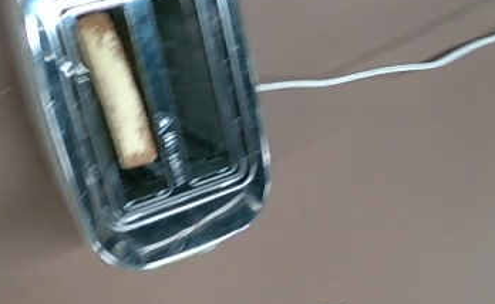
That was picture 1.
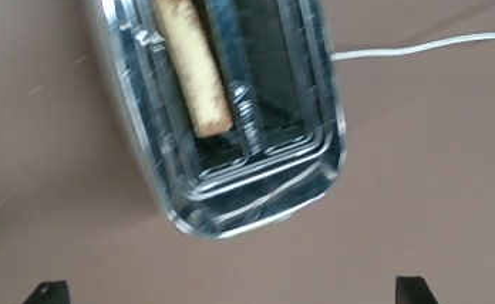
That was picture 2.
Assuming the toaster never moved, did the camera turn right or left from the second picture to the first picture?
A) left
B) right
B)
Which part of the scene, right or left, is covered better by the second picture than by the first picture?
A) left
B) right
A)
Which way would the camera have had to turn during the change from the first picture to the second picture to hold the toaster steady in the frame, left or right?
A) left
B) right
B)
